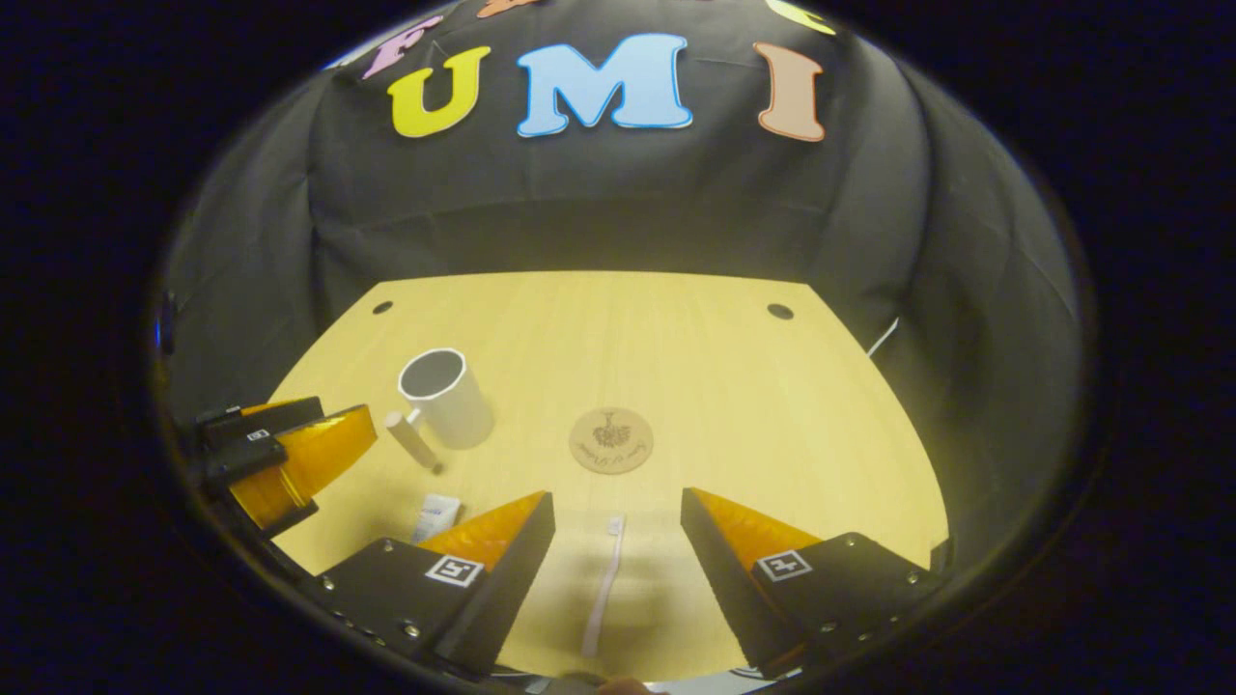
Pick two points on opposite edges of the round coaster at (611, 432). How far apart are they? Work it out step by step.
Physical size ~ 8.4 cm
Opposite edges: (569, 440), (652, 440)
Size in the image = 652 - 569 = 83 px
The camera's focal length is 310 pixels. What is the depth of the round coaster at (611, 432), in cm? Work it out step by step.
Distance from the camera = focal length * physical size / size in the image = 310 * 8.4 / 83 = 31.4 cm
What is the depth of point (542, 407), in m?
0.343
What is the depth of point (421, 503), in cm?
22.8
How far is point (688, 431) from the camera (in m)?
0.316
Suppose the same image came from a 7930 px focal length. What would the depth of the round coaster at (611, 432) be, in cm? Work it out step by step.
Distance from the camera = focal length * physical size / size in the image = 7930 * 8.4 / 83 = 802.6 cm
